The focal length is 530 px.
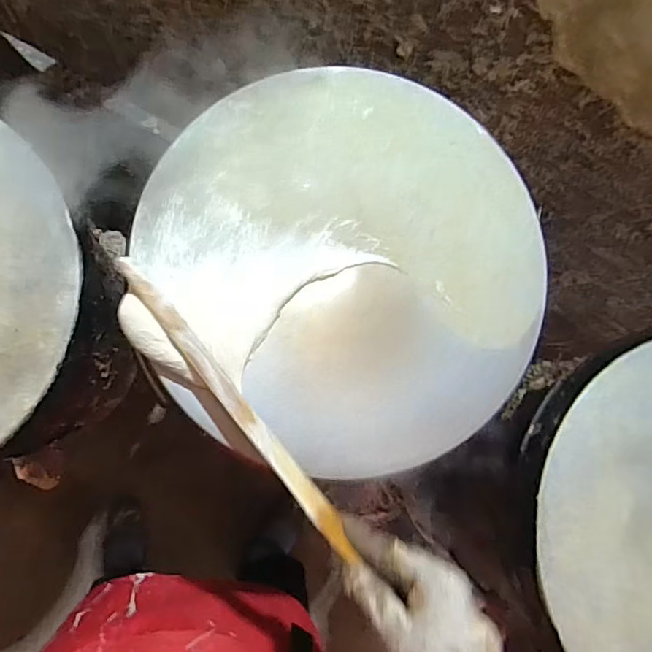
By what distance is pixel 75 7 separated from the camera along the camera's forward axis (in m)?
0.996

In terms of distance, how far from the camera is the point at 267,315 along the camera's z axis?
1.560 ft

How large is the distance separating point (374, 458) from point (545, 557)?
17.7cm

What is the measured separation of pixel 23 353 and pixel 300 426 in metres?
0.260

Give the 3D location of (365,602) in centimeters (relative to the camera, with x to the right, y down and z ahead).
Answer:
(2.8, 21.2, 40.8)

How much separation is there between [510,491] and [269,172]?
1.264 feet

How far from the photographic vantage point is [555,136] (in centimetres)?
72.8

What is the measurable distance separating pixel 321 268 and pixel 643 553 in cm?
38.1

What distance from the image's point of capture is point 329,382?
1.584ft

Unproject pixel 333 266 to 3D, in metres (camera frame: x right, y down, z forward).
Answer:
(0.004, -0.053, 0.487)

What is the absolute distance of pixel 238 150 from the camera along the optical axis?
0.494m

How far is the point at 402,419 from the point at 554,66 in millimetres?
445

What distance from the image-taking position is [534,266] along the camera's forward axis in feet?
1.722

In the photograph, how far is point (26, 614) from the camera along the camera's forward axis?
4.072 ft

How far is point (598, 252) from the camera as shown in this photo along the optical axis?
889mm

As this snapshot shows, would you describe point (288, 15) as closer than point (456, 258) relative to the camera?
No

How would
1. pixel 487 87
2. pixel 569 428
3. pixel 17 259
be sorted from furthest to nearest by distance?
pixel 487 87
pixel 569 428
pixel 17 259

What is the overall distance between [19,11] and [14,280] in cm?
101.9

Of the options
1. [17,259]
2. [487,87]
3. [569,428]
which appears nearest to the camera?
[17,259]

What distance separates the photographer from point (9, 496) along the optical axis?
126.6cm

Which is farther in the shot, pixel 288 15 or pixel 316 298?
pixel 288 15

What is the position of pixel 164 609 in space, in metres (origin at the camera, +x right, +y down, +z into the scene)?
(-0.209, 0.365, 0.657)

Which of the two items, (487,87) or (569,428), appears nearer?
(569,428)
